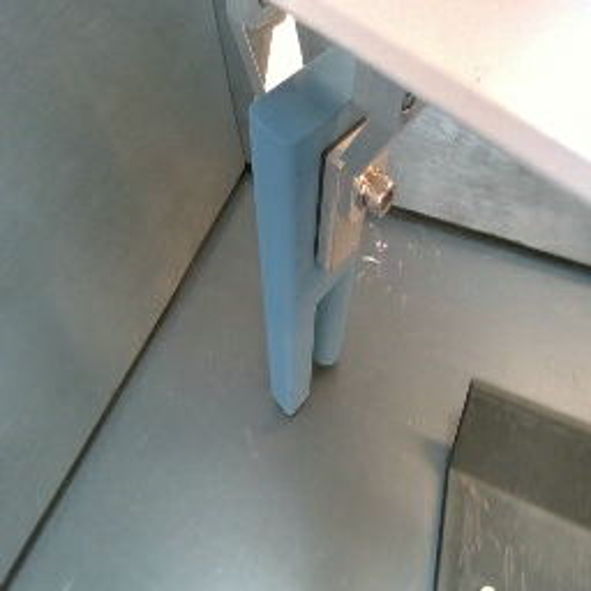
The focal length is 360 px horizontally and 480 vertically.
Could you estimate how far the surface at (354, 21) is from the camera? 7.4 centimetres
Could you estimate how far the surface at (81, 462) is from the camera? 22.4 centimetres
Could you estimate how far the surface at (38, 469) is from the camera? 20.4 centimetres
